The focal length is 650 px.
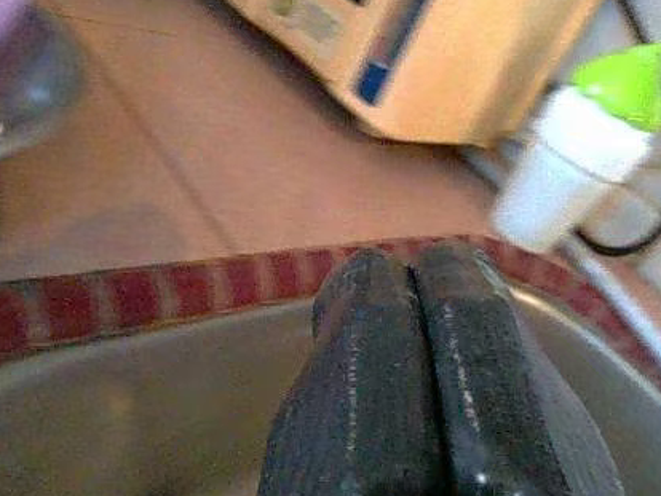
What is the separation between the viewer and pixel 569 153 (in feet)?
0.983

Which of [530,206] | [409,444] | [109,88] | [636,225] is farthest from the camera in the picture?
[636,225]

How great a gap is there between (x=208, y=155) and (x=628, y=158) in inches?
7.58

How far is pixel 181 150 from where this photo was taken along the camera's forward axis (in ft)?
0.860

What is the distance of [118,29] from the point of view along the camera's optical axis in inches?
12.71

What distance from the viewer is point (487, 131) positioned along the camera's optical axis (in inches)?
14.53

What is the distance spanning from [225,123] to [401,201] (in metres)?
0.092

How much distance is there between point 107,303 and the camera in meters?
0.186

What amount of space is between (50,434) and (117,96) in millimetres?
145

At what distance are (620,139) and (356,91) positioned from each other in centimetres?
12.6

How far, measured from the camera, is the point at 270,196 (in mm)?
265

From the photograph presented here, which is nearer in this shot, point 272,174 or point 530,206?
point 272,174

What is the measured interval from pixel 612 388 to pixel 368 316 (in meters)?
0.274

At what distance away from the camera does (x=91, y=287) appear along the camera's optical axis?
0.606 ft

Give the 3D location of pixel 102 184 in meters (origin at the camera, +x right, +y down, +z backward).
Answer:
(-0.078, -0.022, -0.223)

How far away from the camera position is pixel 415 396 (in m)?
0.062

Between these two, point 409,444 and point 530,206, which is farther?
point 530,206

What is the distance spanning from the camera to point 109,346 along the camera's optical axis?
187 millimetres

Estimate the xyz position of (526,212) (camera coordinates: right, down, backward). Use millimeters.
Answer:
(99, -18, -322)

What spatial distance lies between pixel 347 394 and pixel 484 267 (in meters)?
0.034

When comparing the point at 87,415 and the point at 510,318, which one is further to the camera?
the point at 87,415

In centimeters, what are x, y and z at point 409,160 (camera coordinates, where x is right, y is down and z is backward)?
(4.4, -4.9, -35.7)

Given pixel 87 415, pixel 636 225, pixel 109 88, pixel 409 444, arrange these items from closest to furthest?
pixel 409 444 < pixel 87 415 < pixel 109 88 < pixel 636 225
